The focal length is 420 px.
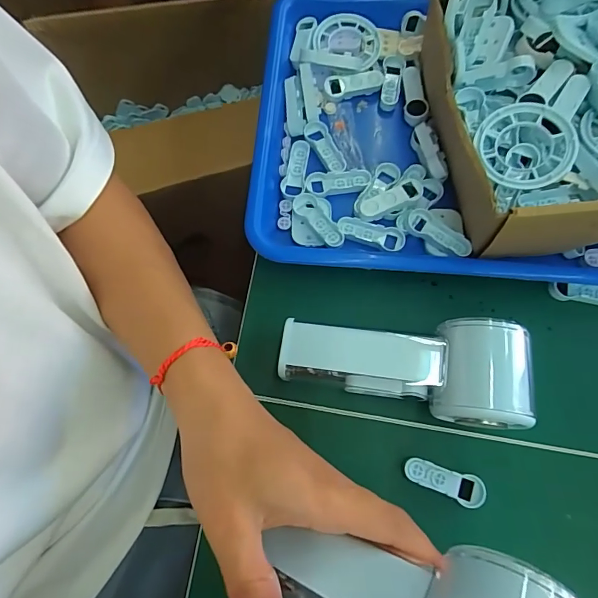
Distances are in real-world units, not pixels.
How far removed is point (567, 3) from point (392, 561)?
1.114ft

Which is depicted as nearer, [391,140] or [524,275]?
[524,275]

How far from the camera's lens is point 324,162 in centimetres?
32.7

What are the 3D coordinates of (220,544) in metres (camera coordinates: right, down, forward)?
(-0.033, 0.103, 0.177)

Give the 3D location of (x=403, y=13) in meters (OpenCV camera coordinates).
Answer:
(0.088, -0.240, 0.353)

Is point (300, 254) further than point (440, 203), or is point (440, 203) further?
point (440, 203)

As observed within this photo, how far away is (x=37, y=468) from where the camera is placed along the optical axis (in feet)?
0.74

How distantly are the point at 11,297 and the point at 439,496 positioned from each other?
267mm

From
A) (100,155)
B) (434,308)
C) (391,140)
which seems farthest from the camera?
(391,140)

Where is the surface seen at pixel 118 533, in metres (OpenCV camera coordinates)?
(-0.130, 0.169, 0.302)

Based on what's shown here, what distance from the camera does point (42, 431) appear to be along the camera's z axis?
0.747ft

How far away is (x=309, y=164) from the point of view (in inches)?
12.96

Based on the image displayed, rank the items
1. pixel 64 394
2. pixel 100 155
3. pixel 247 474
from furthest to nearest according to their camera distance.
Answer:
pixel 100 155 > pixel 64 394 > pixel 247 474

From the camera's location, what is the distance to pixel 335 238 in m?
0.30

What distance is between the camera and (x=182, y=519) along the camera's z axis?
0.33 metres

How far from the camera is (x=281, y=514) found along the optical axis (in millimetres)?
184

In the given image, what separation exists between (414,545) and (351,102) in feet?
1.03

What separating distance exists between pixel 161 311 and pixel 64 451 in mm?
97

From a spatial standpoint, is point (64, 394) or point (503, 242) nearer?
point (64, 394)

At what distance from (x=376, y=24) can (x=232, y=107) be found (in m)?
0.33

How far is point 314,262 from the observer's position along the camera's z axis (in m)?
0.29

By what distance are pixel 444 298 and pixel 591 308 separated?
0.10m

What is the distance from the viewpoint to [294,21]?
35.9 cm
